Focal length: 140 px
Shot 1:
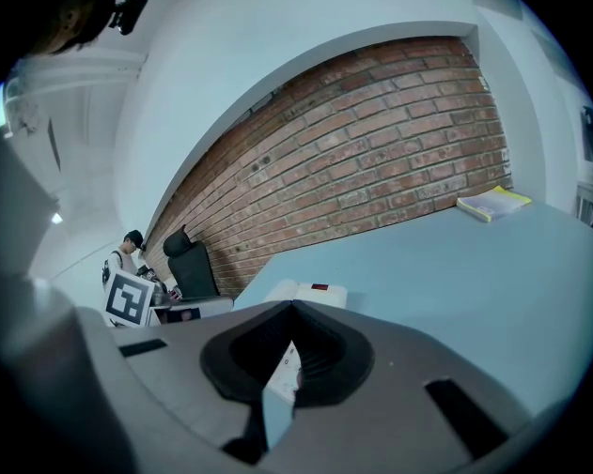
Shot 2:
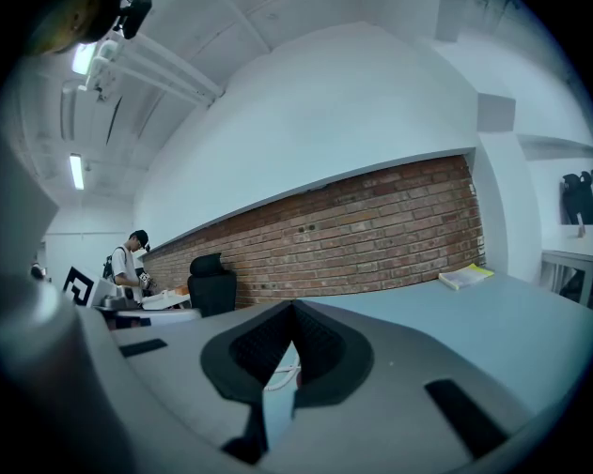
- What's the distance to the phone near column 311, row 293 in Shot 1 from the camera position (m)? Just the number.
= 0.278
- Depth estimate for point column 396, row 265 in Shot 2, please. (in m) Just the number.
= 0.689
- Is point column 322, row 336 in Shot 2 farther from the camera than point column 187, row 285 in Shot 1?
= No
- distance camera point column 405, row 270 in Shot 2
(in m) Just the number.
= 0.671
